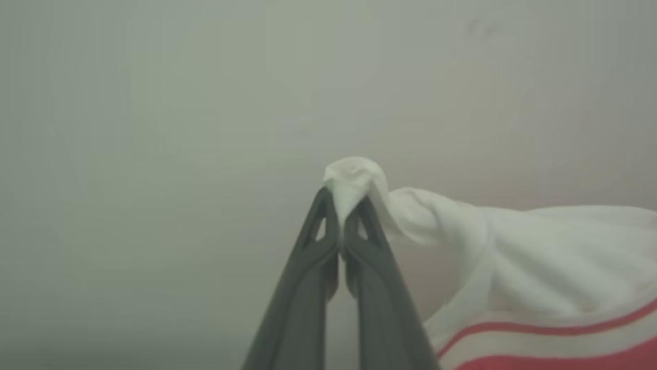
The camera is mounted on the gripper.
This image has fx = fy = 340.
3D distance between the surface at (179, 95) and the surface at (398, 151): 16.9 centimeters
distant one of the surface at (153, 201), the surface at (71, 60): the surface at (153, 201)
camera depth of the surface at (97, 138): 28.8 centimeters
